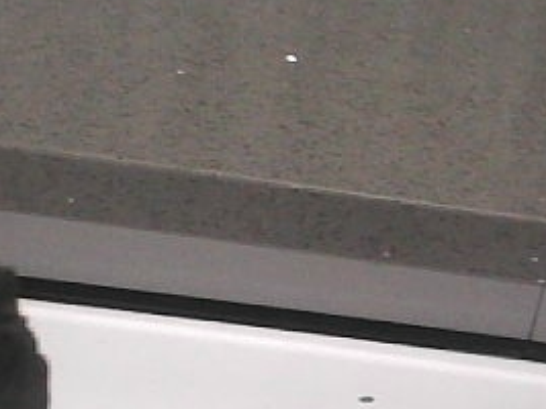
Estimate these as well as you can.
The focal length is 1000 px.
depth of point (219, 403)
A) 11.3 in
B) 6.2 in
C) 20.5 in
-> C) 20.5 in
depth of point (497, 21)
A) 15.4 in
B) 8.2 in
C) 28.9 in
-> C) 28.9 in
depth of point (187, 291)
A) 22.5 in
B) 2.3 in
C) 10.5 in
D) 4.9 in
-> A) 22.5 in
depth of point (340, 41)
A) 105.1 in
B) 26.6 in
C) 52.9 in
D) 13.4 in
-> B) 26.6 in
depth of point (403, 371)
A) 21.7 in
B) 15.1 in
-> A) 21.7 in
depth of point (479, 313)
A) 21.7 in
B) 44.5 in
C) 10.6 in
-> A) 21.7 in
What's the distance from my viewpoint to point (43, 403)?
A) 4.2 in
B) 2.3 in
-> A) 4.2 in
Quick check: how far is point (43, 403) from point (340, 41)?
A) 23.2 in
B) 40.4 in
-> A) 23.2 in
